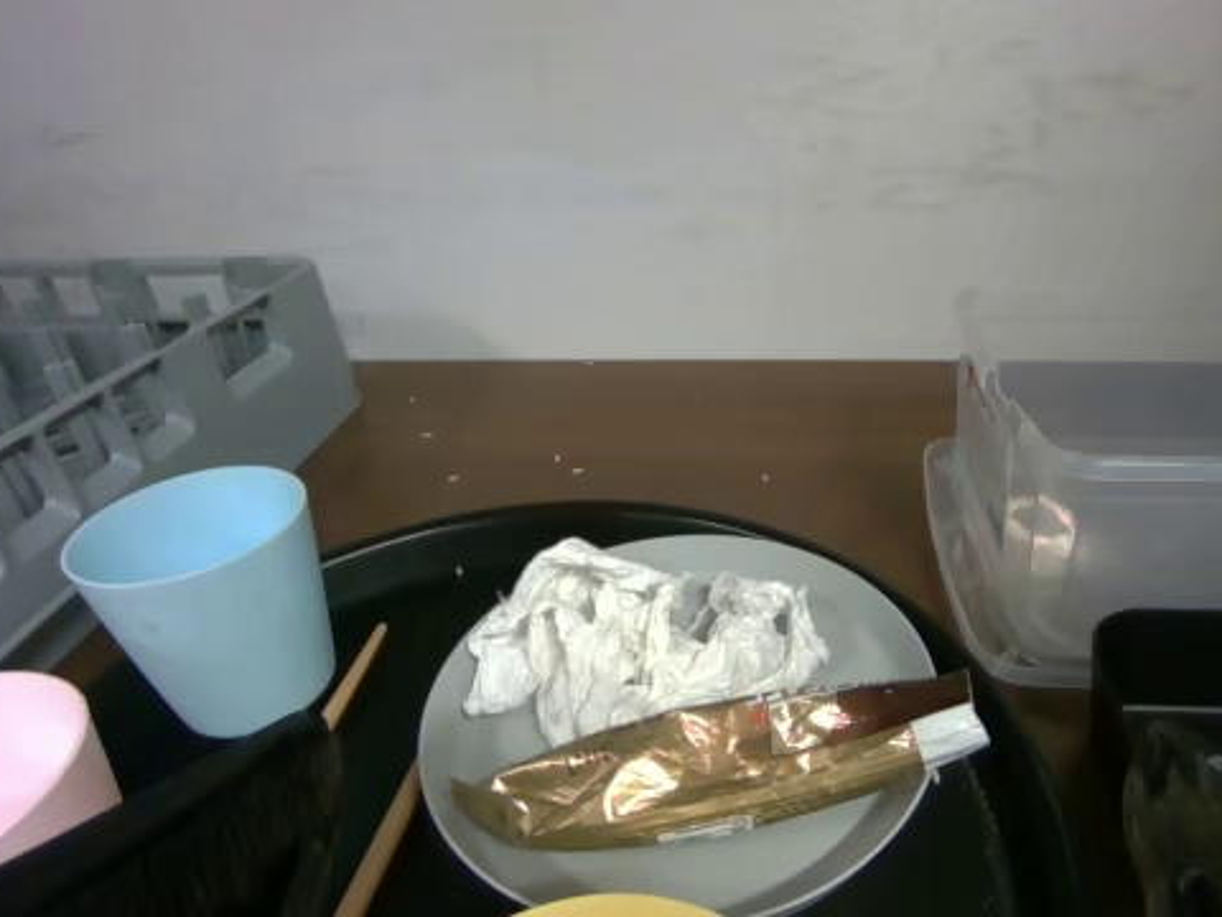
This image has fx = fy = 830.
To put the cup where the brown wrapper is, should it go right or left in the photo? right
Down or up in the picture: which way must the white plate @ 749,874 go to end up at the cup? up
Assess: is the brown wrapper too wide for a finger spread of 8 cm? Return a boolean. false
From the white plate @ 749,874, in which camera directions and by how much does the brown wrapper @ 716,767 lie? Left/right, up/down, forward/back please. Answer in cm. left: 1.0, up: 3.3 and forward: 0.3
